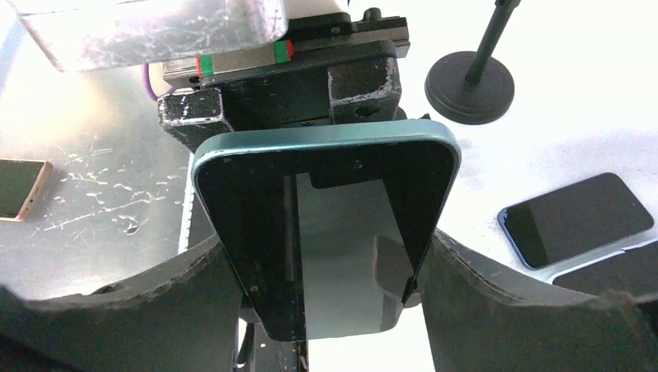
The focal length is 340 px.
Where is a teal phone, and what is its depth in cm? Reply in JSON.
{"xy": [313, 190], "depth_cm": 9.4}
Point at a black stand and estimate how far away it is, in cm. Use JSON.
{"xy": [469, 83], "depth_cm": 42.5}
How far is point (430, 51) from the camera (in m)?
0.47
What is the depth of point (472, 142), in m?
0.41
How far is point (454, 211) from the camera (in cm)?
37.4
